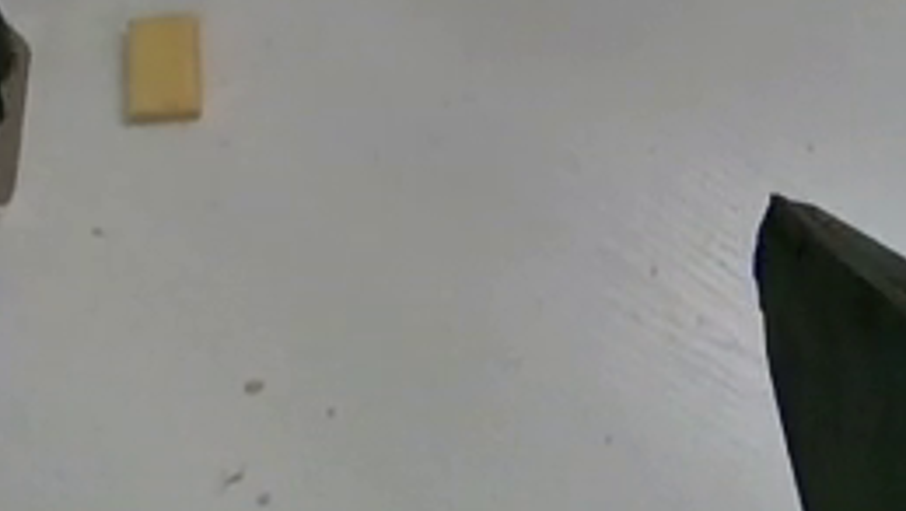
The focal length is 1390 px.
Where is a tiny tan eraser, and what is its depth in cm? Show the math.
Pixel: (166, 43)
Edge pixels: (164, 15), (164, 120)
Size in pixels = 120 - 15 = 105 px
Real size ≈ 3.4 cm
Distance = focal length * real size / size in pixels = 1390 * 3.4 / 105 = 45.0 cm
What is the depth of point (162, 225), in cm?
43.2
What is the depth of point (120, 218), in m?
0.43
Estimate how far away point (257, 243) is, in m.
0.43
